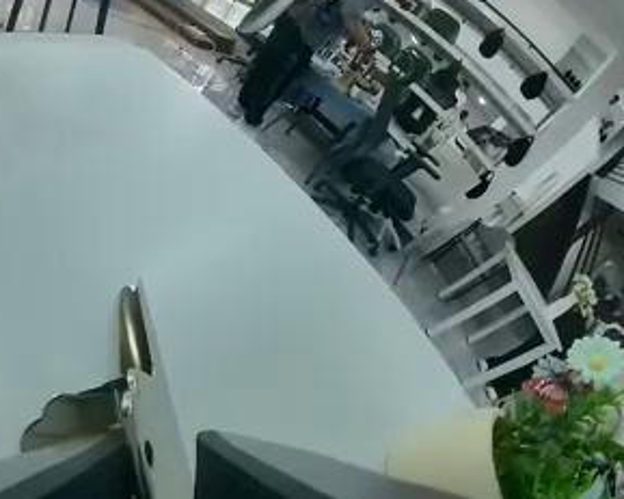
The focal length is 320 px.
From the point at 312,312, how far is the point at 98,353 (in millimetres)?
181

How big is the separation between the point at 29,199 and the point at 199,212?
133 millimetres

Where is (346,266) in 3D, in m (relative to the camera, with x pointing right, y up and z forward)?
(0.037, -0.018, 0.370)

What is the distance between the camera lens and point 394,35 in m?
2.73

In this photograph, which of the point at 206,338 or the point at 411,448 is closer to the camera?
the point at 206,338

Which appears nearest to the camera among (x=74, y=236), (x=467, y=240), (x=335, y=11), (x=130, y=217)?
(x=74, y=236)

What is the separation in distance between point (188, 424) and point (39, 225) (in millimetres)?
148

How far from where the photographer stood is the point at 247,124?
247.3 cm

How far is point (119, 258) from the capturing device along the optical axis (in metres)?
0.18

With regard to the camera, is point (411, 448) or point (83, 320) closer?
point (83, 320)

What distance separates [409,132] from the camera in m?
4.09

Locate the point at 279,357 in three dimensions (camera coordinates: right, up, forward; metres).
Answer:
(-0.020, -0.075, 0.227)

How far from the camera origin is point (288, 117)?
9.768 feet

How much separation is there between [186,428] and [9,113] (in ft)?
0.89

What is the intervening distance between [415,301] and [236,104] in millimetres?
2108

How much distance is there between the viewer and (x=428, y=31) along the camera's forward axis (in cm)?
252.7

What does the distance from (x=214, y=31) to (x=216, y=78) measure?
1093 mm

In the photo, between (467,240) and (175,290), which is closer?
(175,290)

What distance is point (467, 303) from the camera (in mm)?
3441

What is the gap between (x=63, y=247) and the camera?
15.3 cm

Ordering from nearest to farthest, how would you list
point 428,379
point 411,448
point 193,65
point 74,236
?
point 74,236, point 411,448, point 428,379, point 193,65

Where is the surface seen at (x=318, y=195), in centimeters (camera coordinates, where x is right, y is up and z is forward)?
(5.3, 38.5, 245.6)

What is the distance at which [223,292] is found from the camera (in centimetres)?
22.4
